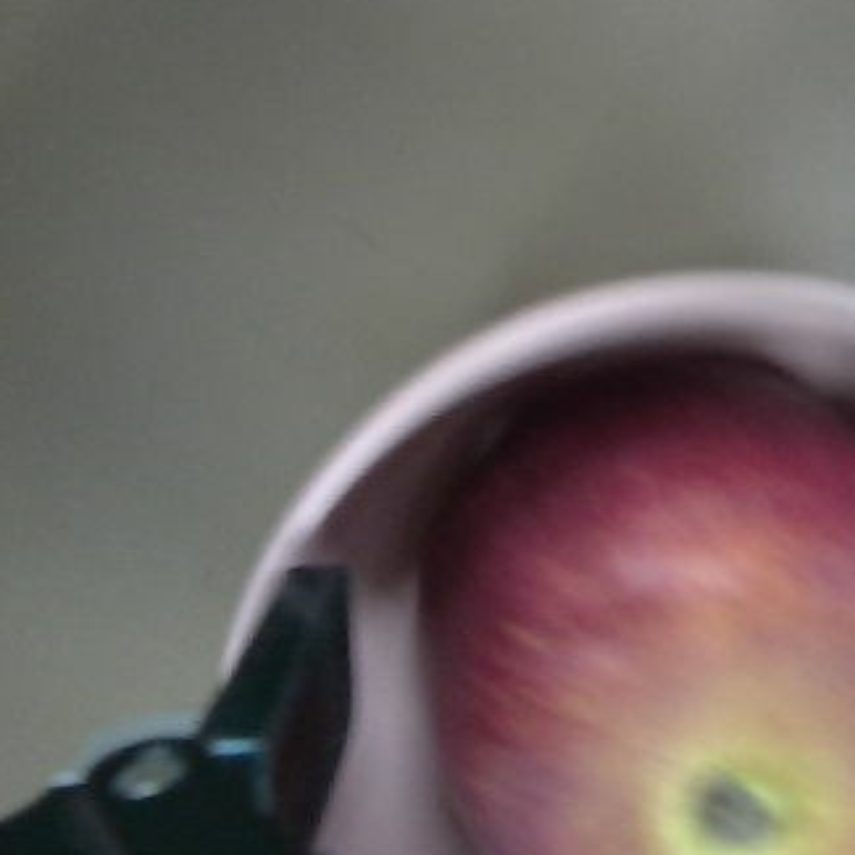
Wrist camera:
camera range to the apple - 5.6 inches
